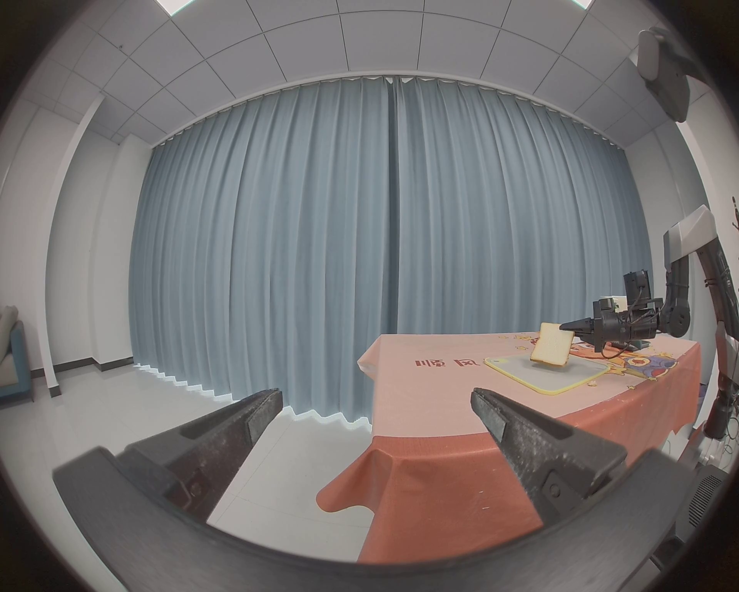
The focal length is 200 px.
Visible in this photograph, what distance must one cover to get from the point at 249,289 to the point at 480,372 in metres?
1.447

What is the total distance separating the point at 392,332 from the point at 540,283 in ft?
3.591

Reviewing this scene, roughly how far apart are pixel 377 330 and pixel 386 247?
0.509 metres

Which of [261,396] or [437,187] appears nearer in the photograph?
[261,396]

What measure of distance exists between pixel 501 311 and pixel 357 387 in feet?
3.505

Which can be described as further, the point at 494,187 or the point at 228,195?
the point at 228,195

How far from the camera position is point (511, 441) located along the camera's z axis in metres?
0.059

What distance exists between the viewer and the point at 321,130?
1.269m

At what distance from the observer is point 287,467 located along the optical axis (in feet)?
2.606

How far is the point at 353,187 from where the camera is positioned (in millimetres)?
1226

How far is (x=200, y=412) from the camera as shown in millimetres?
1052

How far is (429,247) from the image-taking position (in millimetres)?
1202

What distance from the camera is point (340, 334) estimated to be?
126.4 cm

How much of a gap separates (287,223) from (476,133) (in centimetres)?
159.0

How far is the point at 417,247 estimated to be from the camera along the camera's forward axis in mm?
1228

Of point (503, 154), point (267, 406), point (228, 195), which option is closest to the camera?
point (267, 406)

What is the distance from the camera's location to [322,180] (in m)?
1.255

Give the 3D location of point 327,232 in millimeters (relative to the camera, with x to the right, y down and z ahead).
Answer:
(-267, -405, 1240)

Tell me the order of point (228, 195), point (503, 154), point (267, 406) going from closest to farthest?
point (267, 406), point (503, 154), point (228, 195)

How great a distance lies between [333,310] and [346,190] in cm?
80.9

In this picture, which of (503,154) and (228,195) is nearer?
(503,154)

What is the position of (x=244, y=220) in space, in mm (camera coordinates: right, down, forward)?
(-935, -571, 1306)

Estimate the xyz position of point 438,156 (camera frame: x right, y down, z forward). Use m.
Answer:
(0.497, -1.006, 1.220)
